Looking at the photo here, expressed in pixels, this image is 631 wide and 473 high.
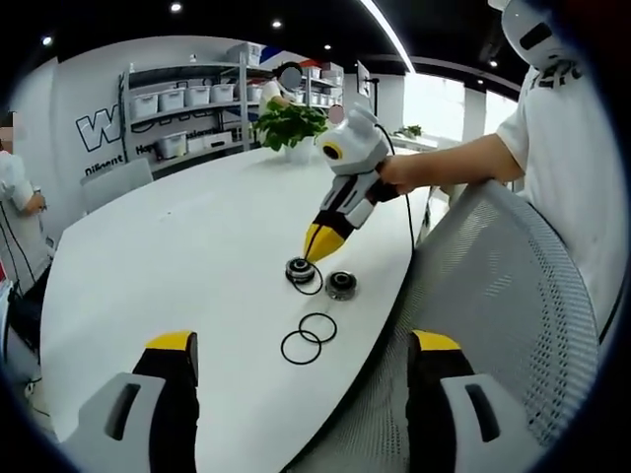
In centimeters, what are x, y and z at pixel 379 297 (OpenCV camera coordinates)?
(9.2, 7.8, 26.8)

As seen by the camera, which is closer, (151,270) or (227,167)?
(151,270)

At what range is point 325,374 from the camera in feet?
0.590

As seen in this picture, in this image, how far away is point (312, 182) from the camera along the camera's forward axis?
2.181ft

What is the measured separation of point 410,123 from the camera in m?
4.443

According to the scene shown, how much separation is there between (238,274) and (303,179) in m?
0.477

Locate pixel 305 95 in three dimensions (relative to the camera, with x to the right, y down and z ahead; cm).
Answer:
(-11.3, -250.9, 299.8)

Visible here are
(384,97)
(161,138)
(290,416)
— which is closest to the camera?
(290,416)

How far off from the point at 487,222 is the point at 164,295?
0.469 metres

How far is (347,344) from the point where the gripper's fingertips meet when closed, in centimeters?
11.7

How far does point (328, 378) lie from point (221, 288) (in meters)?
0.192

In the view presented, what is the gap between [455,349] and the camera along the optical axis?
0.253 ft

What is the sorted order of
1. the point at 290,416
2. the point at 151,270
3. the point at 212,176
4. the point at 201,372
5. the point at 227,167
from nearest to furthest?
the point at 290,416, the point at 201,372, the point at 151,270, the point at 212,176, the point at 227,167

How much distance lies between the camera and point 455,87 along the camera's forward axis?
127.49 inches

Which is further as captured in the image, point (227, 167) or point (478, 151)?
point (227, 167)

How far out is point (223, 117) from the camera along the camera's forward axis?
7.867 feet

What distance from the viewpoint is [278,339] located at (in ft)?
0.706

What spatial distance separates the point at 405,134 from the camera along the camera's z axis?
3.840 meters

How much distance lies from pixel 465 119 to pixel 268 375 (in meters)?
6.053

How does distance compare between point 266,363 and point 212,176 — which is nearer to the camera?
point 266,363

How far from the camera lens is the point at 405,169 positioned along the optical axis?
0.247m

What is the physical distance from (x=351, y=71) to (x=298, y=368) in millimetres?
6410

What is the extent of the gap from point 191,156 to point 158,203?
5.720ft

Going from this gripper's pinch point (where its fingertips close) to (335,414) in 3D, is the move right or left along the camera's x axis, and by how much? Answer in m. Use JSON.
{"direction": "right", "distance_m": 0.019}

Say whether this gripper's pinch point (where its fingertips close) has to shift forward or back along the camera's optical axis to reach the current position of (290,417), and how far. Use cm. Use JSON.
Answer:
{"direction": "forward", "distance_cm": 2.4}

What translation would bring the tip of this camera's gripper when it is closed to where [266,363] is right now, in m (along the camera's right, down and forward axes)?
(-0.051, 0.071, 0.073)

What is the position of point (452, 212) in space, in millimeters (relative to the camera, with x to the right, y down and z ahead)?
(247, -48, 306)
